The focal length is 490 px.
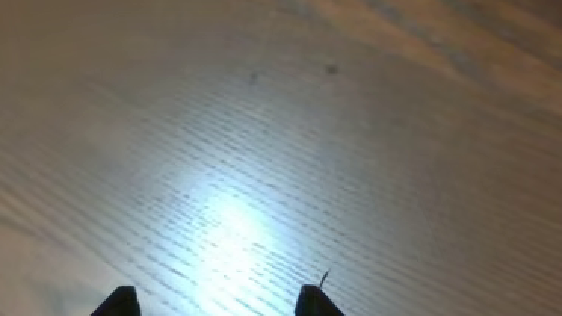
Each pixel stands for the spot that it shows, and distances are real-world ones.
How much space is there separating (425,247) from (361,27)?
107 mm

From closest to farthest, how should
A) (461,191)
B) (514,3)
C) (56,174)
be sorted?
(514,3)
(461,191)
(56,174)

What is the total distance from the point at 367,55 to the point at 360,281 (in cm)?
11.2

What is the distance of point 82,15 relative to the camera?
0.257 metres

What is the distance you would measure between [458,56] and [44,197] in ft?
0.789

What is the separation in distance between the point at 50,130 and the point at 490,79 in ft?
0.764

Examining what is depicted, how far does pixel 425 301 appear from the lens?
248 millimetres

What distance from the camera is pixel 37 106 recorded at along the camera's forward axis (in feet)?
0.900

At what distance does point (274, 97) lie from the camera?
0.244 m

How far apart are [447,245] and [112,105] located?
186 millimetres

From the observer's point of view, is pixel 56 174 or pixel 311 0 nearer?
pixel 311 0

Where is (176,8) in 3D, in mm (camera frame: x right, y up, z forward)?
(-54, 77, 245)

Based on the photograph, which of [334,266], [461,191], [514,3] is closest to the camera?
[514,3]

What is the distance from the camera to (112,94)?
26.2cm

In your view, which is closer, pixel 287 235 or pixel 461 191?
pixel 461 191

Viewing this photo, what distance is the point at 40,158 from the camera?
0.281 metres

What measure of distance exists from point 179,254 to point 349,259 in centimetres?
9.4

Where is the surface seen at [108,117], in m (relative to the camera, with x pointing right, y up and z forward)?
(-0.097, 0.023, 0.266)

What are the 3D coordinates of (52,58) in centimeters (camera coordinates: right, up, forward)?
(-13.1, 5.7, 26.6)

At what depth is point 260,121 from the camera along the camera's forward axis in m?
0.248

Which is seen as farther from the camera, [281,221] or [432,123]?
[281,221]

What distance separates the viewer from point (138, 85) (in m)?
0.258

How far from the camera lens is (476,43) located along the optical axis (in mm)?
220
